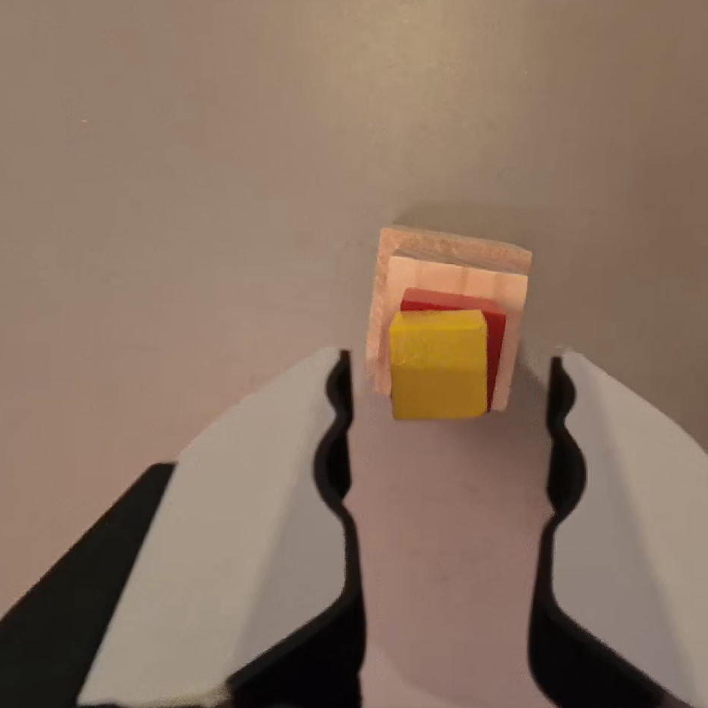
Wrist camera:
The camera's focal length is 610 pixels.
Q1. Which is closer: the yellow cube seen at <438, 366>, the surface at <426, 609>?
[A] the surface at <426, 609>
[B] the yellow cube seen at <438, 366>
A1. [B]

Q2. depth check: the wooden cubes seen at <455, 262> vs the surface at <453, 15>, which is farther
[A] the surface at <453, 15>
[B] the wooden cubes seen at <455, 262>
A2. [A]

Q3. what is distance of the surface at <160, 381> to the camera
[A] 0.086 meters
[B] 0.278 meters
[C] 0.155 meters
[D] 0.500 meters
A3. [B]

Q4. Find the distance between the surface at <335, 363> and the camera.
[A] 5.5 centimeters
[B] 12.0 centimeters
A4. [B]

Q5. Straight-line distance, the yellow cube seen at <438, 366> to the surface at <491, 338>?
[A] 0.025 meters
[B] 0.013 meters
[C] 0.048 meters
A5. [A]

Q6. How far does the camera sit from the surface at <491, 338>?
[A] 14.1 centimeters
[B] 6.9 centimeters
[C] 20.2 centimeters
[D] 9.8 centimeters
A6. [A]

